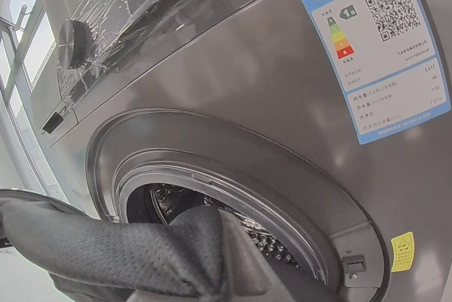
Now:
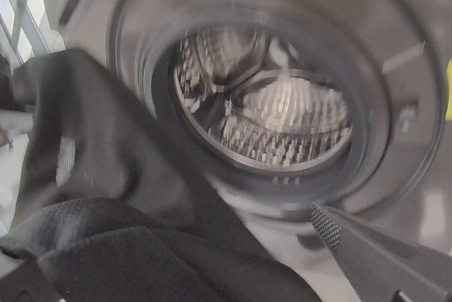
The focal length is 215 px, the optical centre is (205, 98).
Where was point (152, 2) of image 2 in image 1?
[124, 147]
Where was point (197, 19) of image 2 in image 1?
[162, 177]
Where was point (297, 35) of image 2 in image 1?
[250, 208]
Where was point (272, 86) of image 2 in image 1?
hidden
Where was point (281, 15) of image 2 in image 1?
[234, 191]
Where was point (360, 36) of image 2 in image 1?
[307, 214]
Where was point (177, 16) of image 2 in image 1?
[145, 167]
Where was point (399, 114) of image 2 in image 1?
[348, 267]
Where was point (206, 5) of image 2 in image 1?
[169, 167]
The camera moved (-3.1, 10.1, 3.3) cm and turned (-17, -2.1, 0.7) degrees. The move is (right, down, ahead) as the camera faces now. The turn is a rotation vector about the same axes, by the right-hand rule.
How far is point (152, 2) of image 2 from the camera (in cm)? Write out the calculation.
Same point in image 1: (124, 147)
Lens distortion: too large to triangulate
Estimated depth: about 24.6 cm
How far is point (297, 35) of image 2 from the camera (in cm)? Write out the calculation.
Same point in image 1: (250, 208)
Lens distortion: too large to triangulate
Estimated depth: about 17.6 cm
